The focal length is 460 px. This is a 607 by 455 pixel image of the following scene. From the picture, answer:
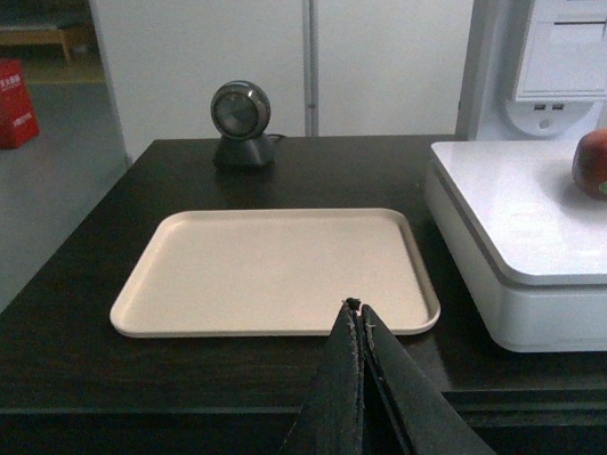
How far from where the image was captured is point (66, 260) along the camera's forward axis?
0.528 metres

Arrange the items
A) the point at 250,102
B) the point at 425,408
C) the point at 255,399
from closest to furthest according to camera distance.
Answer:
the point at 425,408, the point at 255,399, the point at 250,102

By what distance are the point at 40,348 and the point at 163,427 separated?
139 mm

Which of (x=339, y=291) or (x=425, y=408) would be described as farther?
(x=339, y=291)

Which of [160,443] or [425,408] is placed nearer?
[425,408]

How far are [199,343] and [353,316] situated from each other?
0.336 meters

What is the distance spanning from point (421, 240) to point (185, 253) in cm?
27.4

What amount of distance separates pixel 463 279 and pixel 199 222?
333 millimetres

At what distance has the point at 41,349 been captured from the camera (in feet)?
1.339

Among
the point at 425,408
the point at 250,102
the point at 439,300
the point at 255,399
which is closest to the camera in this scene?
the point at 425,408

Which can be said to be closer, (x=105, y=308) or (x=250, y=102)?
(x=105, y=308)

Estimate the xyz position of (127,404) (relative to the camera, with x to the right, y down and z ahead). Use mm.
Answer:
(-137, 138, 358)

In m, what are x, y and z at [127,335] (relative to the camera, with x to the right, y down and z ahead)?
(-0.158, 0.097, 0.414)

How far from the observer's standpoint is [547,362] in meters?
0.368

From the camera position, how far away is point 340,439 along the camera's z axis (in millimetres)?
69

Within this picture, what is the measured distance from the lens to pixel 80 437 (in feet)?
1.234

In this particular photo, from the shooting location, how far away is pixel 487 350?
0.381 meters

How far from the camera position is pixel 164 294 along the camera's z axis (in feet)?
1.522

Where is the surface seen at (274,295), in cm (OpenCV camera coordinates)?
(-2.9, 6.8, 45.8)

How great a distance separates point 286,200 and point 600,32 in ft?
1.447

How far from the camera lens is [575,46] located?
0.546m

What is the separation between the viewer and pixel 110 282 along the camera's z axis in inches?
19.30

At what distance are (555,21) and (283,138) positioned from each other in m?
0.478
